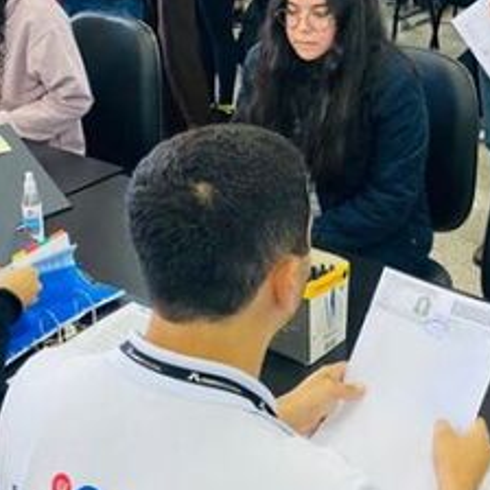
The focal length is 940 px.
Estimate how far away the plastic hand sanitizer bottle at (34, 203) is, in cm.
178.9
